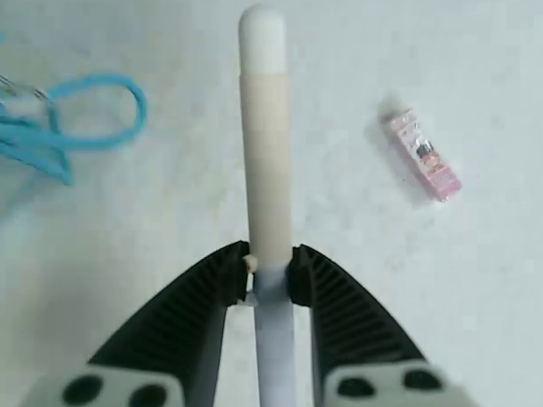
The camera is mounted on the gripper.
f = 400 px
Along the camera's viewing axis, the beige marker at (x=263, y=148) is 11.8 cm out.
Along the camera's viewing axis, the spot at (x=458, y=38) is 23.6 cm out.
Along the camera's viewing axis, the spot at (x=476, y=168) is 24.9 cm out.
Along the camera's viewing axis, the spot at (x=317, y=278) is 11.7 cm out.
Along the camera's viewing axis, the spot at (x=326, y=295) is 10.9 cm out.
